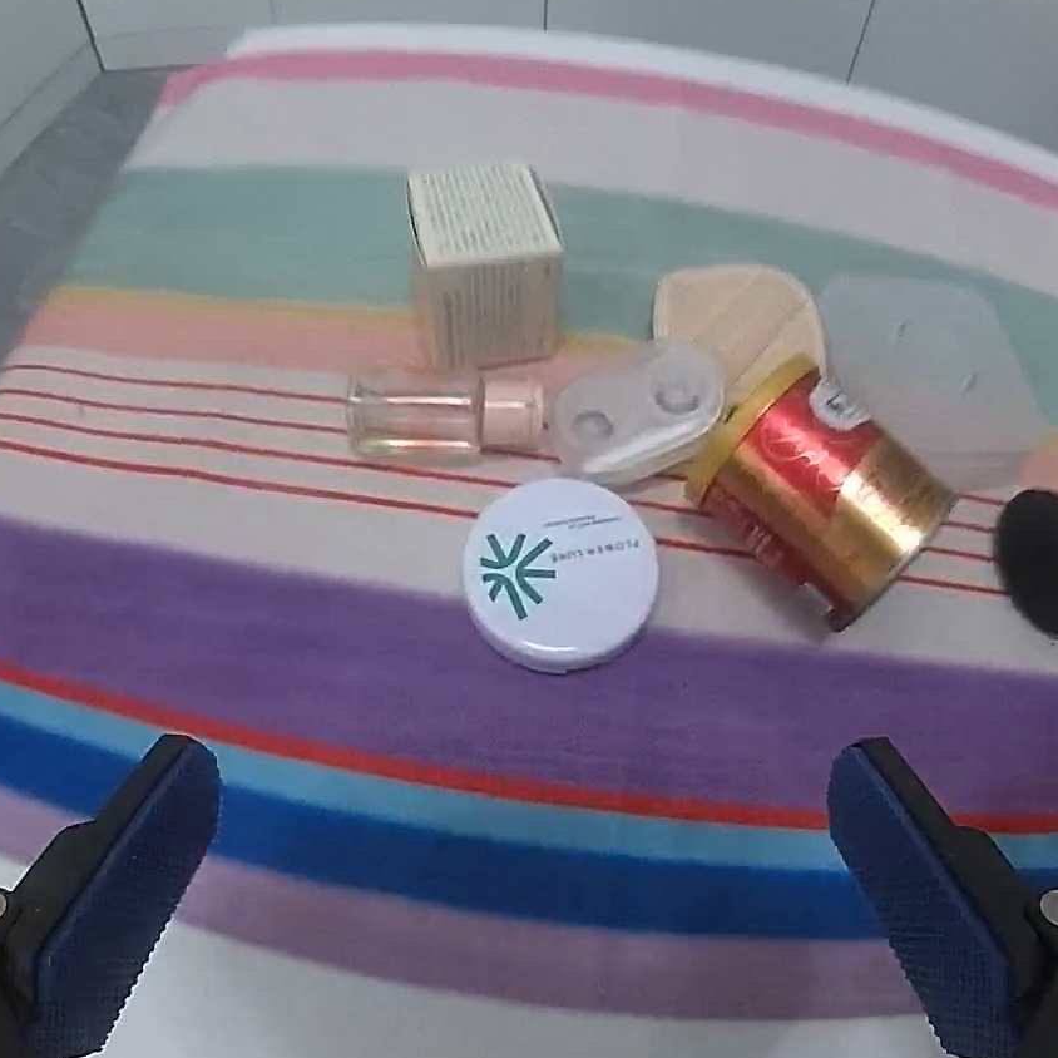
Q1. If the image were mistakenly rotated a full 360 degrees, which side of centre would the striped cloth at pixel (162, 539) land on, right or left?
A1. Left.

Q2. Moving the striped cloth at pixel (162, 539) which way, right or left, would make it less off-centre in the picture?
A2. Right.

Q3. Between saying the red-and-gold tin at pixel (795, 471) is on the photo's right and saying it is on the photo's left, which is the mistake, the second or the first?
A3. The second.

